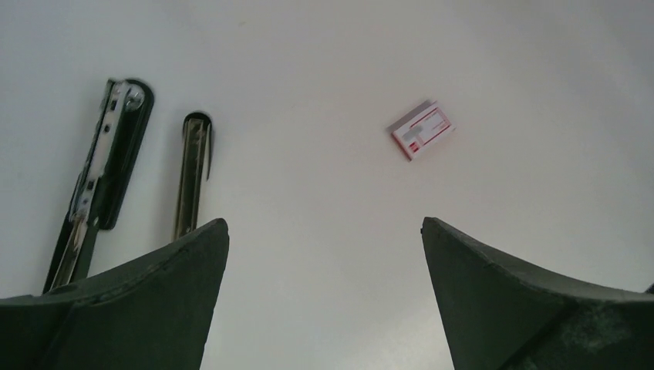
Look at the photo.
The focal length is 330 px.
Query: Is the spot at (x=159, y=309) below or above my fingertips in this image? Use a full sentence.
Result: The spot at (x=159, y=309) appears below the fingertips in the image.
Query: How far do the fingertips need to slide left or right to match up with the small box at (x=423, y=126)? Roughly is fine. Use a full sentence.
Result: Seen from the wrist camera, the small box is offset from the fingertips by 11 centimeters right.
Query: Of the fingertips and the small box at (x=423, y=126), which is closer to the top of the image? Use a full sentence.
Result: The small box at (x=423, y=126) is nearer the top of the image than the fingertips.
